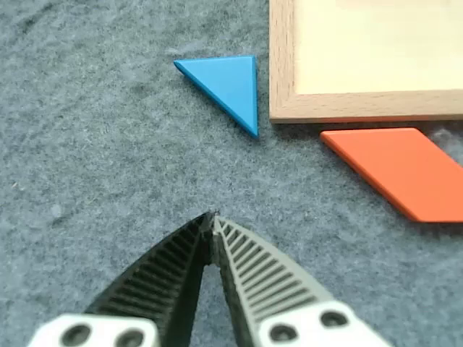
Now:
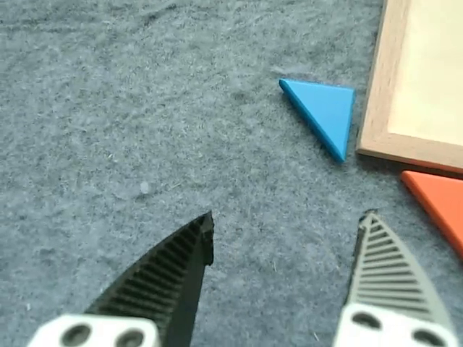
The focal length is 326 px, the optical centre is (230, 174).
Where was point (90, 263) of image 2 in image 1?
[19, 304]
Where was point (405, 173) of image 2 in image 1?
[323, 134]
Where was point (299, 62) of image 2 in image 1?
[193, 38]
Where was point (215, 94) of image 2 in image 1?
[113, 92]
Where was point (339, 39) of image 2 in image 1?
[231, 4]
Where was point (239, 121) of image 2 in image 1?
[144, 117]
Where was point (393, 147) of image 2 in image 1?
[304, 110]
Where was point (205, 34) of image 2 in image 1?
[88, 29]
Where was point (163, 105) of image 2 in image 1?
[61, 117]
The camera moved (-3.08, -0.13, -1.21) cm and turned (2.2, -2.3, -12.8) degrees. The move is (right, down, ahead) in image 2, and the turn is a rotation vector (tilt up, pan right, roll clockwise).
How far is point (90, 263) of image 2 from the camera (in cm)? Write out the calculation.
Same point in image 1: (19, 304)
Lens distortion: small
With the camera's turn undone = (19, 304) rotated by (-2.2, 2.3, 12.8) degrees = (10, 267)
Shift in x = 10 - 90 = -80 px
Pixels from centre = 10 - 230 = -220 px
Depth = (focal length * move right - pixels from centre * move ahead) / shift = (326 * (-3.08) - (-220) * (-1.21)) / (-80) = (-1004.08 - 266.2) / (-80) = -1270.28 / (-80) = 15.9 cm
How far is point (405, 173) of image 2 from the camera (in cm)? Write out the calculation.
Same point in image 1: (323, 134)
Lens distortion: small
With the camera's turn undone = (323, 134) rotated by (-2.2, 2.3, 12.8) degrees = (342, 169)
Shift in x = 342 - 405 = -63 px
Pixels from centre = 342 - 230 = 112 px
Depth = (focal length * move right - pixels from centre * move ahead) / shift = (326 * (-3.08) - 112 * (-1.21)) / (-63) = (-1004.08 - (-135.52)) / (-63) = -868.56 / (-63) = 13.8 cm
